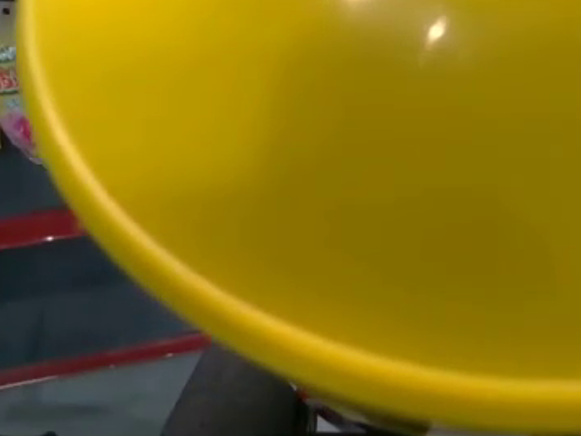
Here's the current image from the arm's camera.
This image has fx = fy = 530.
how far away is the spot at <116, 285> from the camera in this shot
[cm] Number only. 106.1
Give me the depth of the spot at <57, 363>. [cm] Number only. 101.8
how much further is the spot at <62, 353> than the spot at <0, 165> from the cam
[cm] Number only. 29.7
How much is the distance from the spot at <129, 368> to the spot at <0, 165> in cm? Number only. 51.8
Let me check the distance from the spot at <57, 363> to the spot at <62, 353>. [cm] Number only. 1.9
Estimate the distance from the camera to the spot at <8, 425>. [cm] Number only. 106.2
